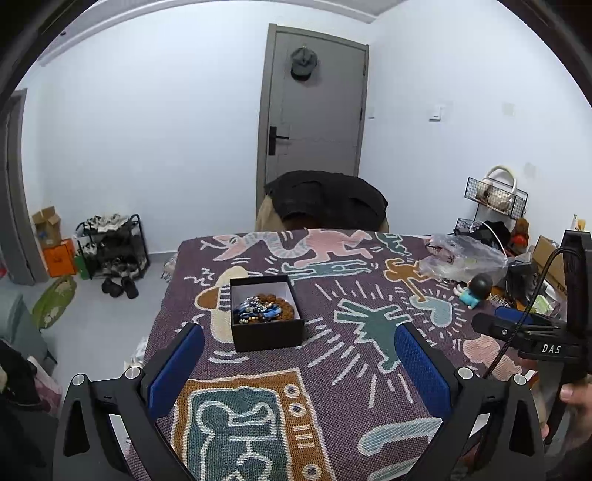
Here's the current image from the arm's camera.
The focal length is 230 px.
Looking at the black box near (258, 336), how wide is it? Give it in cm. Number only. -> 11.0
Camera-wise, the patterned woven cloth near (333, 406) or the black box near (258, 336), which is closer? -> patterned woven cloth
